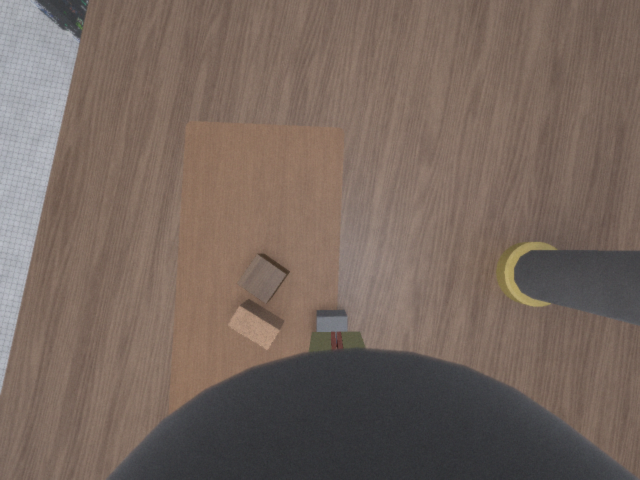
Operator: I want to know how far the box at (256, 323) is from the camera.
A. 25.3 centimetres B. 35.8 centimetres
Robot: B
Operator: Could you estimate how far the cube at (331, 321) is from the camera?
A. 36.8 centimetres B. 17.5 centimetres C. 25.4 centimetres D. 53.3 centimetres
Robot: A
Operator: Which is closer to the camera if you compare the spot at (255, 131) and the spot at (11, 163)?
A. the spot at (255, 131) B. the spot at (11, 163)
Robot: A
Operator: I want the one farther from the camera, the spot at (8, 118) or the spot at (467, 364).
A. the spot at (8, 118) B. the spot at (467, 364)
Robot: A
Operator: please estimate depth for the spot at (387, 247)
A. 41.4 centimetres B. 82.8 centimetres
Robot: A
